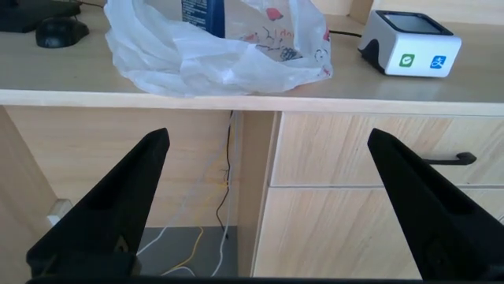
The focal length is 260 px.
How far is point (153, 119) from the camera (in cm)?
82.5
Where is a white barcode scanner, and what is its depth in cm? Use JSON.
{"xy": [408, 43], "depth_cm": 33.7}
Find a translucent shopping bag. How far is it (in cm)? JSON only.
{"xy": [220, 47], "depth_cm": 20.0}
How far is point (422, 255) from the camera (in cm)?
8.6
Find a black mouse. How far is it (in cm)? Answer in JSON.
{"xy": [57, 29], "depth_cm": 38.0}
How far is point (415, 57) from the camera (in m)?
0.346
